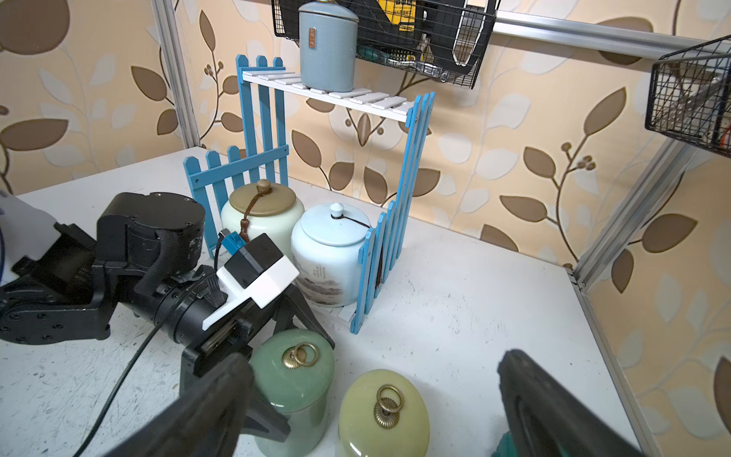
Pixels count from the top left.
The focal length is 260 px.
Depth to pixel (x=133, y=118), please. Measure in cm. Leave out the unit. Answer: 70.9
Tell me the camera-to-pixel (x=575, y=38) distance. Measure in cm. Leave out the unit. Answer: 42.2
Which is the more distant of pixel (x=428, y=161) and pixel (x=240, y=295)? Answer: pixel (x=428, y=161)
